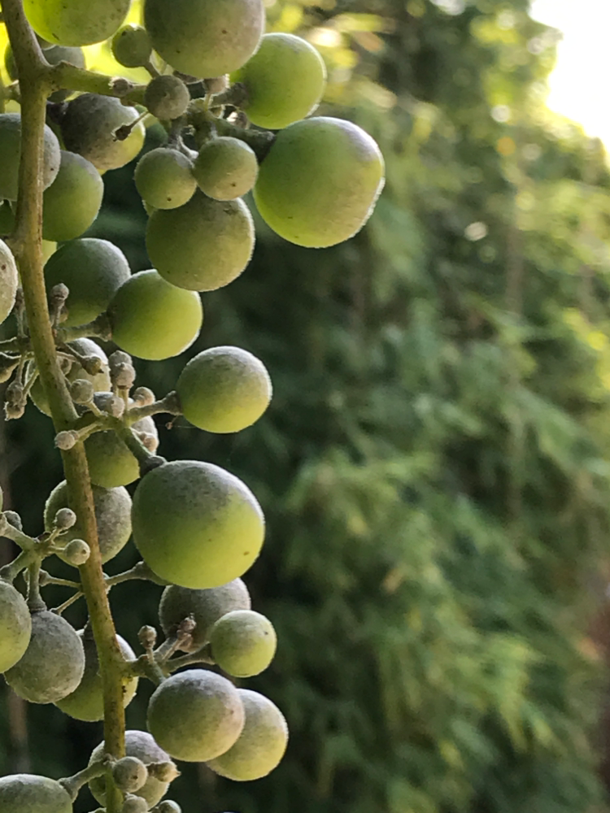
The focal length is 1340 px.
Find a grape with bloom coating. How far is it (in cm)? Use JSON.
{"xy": [197, 523], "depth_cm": 13.9}
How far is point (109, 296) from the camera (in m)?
0.166
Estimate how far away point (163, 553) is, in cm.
14.0
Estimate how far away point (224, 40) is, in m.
0.133
